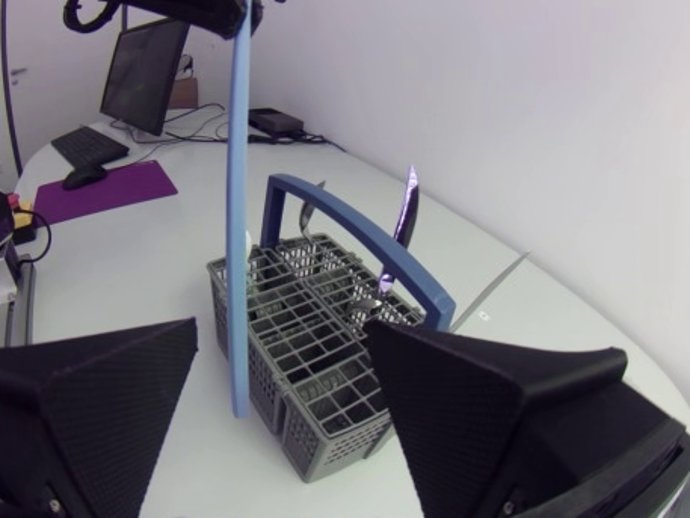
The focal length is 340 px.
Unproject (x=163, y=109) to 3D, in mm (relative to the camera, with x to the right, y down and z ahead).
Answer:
(-499, -423, 803)

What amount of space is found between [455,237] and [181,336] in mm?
687

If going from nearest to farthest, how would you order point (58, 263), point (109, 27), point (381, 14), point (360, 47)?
point (58, 263), point (381, 14), point (360, 47), point (109, 27)

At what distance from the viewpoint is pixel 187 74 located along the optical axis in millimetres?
1250

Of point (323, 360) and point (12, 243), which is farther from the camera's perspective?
point (12, 243)

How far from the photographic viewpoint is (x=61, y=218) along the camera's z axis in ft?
1.735

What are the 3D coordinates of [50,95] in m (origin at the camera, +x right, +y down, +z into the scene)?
(-2.149, -1.220, 1.633)

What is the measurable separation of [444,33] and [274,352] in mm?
789

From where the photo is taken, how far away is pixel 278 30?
113.5 cm

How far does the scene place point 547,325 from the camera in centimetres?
51.8

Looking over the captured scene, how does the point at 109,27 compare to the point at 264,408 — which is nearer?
the point at 264,408

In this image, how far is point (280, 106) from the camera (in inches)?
50.51

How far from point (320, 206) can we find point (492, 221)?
0.619m

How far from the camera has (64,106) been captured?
5.742 feet

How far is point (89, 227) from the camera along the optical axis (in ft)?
1.725

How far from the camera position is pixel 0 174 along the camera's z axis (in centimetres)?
163.7

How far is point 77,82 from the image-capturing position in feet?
5.650

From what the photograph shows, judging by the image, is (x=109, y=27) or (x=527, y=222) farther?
(x=109, y=27)

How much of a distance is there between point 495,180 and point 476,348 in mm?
747

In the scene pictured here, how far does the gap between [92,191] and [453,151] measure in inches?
34.39

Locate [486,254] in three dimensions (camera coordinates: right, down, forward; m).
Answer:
(0.299, -0.006, 0.677)

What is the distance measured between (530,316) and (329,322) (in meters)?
0.420

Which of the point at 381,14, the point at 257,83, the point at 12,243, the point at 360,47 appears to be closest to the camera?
the point at 12,243
